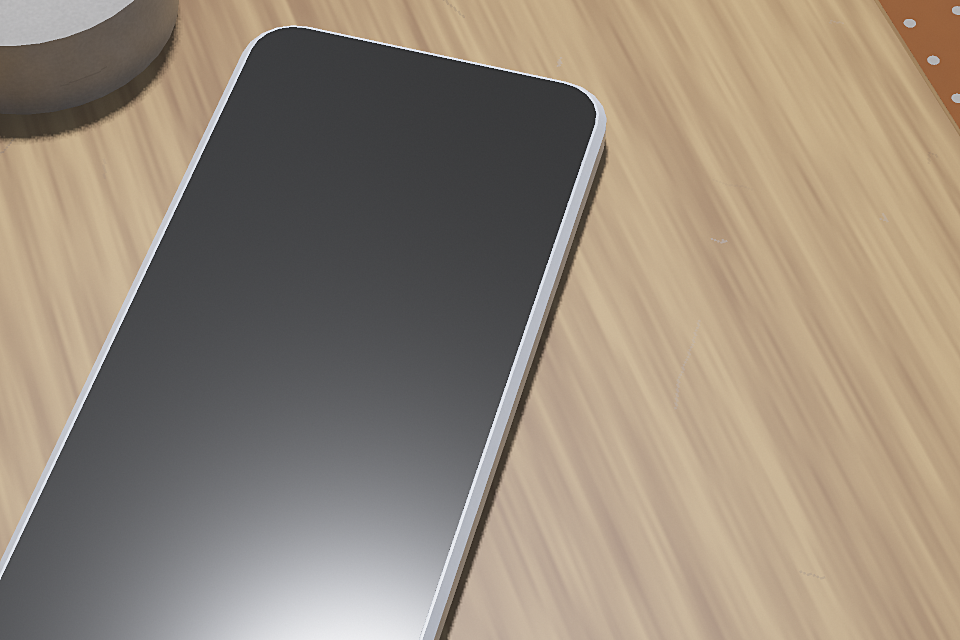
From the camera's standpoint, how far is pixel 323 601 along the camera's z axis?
1.207ft

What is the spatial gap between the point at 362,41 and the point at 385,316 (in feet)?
0.218

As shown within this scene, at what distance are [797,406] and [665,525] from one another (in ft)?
0.113

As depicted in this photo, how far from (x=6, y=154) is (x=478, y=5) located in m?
0.098

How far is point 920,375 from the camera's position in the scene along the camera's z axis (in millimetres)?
405

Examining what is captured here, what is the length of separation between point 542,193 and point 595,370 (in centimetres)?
3.6

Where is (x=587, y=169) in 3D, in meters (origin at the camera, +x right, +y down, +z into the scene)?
(0.020, -0.028, 0.424)

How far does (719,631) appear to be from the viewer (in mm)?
374

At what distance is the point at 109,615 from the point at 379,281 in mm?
79

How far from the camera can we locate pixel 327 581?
0.370m

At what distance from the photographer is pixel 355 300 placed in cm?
40.4

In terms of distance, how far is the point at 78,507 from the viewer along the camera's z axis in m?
0.378

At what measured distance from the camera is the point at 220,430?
38.7cm

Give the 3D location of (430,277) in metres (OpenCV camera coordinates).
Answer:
(-0.009, -0.008, 0.407)

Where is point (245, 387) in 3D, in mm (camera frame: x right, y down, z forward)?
(-40, 12, 393)

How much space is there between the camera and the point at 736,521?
15.23 inches

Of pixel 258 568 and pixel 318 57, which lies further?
pixel 318 57

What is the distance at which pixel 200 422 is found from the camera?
0.388 meters

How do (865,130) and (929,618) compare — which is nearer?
(929,618)
